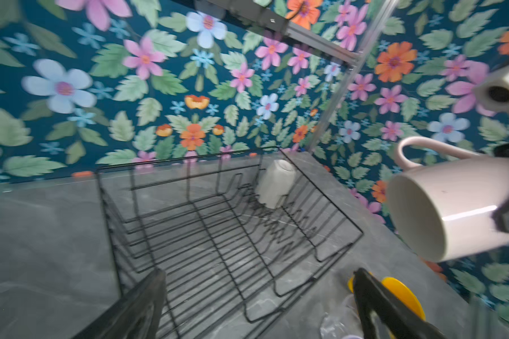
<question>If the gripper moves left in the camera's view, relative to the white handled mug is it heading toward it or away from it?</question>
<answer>Away from it</answer>
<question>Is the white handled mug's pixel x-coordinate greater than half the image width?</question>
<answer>Yes</answer>
